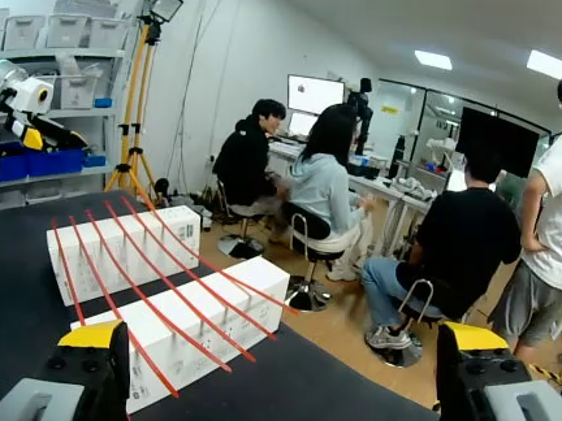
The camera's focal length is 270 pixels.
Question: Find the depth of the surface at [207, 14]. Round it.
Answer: Roughly 2.2 meters

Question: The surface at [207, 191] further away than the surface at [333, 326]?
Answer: Yes

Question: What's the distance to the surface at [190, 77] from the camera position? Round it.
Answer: Roughly 2.4 meters

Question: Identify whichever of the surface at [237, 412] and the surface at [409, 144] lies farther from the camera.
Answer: The surface at [409, 144]

